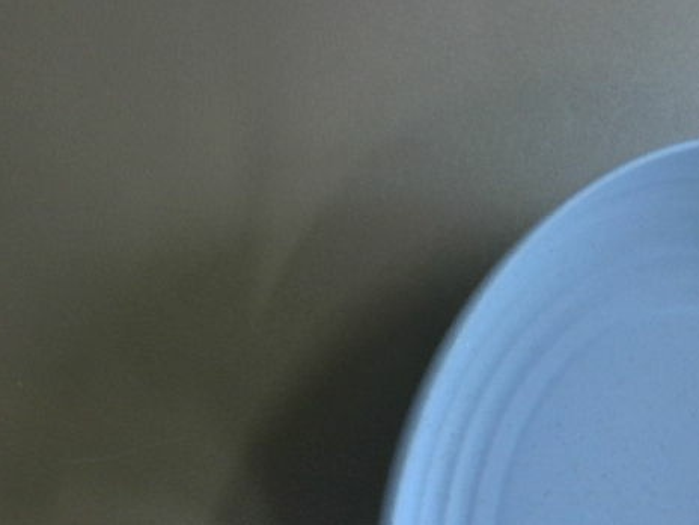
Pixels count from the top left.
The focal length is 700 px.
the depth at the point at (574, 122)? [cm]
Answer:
Depth: 21.9 centimeters.
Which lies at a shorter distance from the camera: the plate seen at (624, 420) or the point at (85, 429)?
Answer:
Should be the point at (85, 429).
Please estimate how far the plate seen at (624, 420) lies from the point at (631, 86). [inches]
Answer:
Roughly 4.1 inches.
